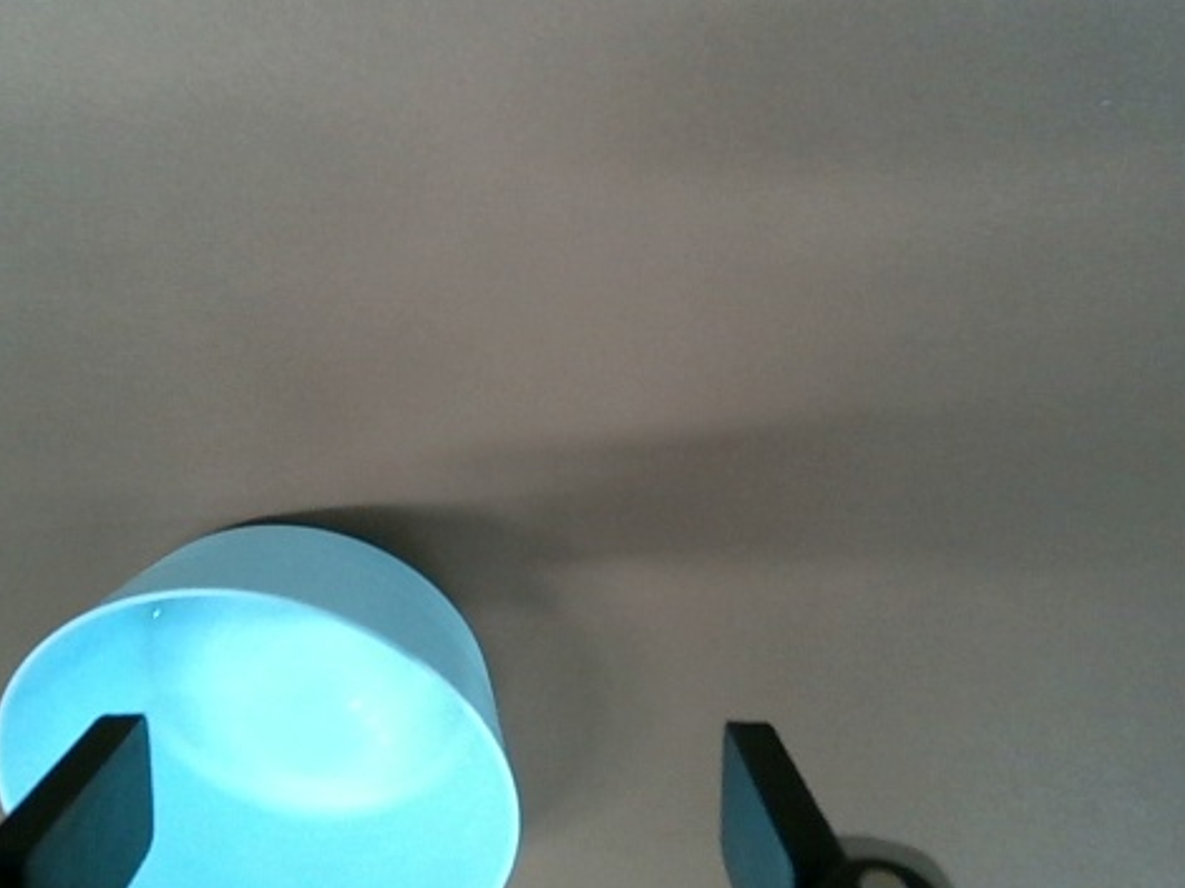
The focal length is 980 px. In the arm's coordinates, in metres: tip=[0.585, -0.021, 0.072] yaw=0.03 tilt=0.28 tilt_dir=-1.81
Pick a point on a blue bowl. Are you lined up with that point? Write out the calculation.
Blue bowl: at (267, 786)
Spot straight below the gripper: (485, 513)
Offset right in the picture ~ -0.064 m
Offset up in the picture ~ -0.090 m
Picture right, in the arm's axes = (cos(yaw), sin(yaw)) = (cos(0.03), sin(0.03)) = (1.000, 0.030)
Picture up, in the arm's axes = (-sin(yaw), cos(yaw)) = (-0.030, 1.000)
Move = offset right * picture right + offset up * picture up = -0.064 * (1.000, 0.030) + (-0.090) * (-0.030, 1.000) = (-0.061, -0.092) m
Goal = tip + move = (0.585, -0.021) + (-0.061, -0.092) = (0.524, -0.113) m
Length of the move = sqrt((-0.061)**2 + (-0.092)**2) = 0.110 m
Lined up (within 0.02 m)? 0.110 >= 0.02, so no
